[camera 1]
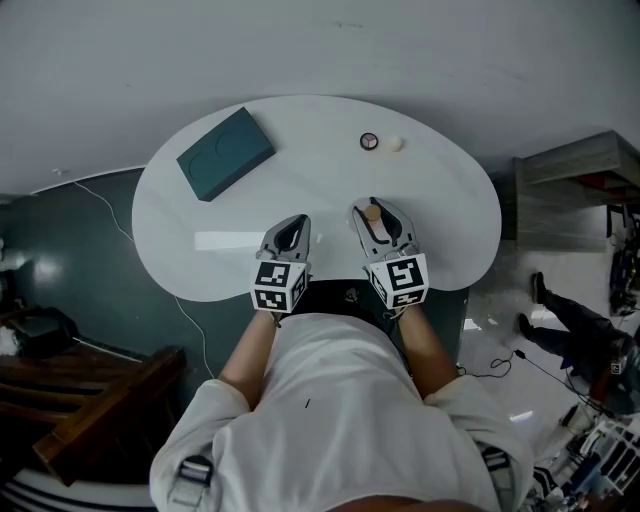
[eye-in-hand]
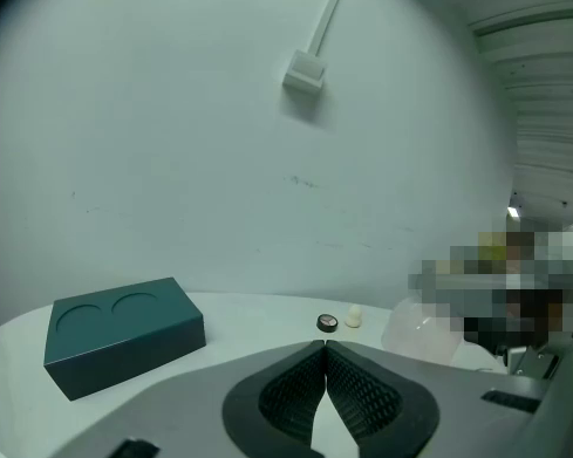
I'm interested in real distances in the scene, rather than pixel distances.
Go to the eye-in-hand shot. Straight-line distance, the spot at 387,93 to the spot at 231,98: 464 millimeters.
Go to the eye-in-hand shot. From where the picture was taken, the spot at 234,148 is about 400 millimeters away.
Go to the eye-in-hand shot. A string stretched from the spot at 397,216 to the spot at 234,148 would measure 543 millimeters.
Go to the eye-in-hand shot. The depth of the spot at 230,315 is 367 millimeters.
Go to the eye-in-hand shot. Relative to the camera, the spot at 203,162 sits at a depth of 391 millimeters.
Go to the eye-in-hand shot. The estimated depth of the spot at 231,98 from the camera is 375 millimeters.
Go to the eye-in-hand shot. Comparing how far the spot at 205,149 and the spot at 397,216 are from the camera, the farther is the spot at 397,216.
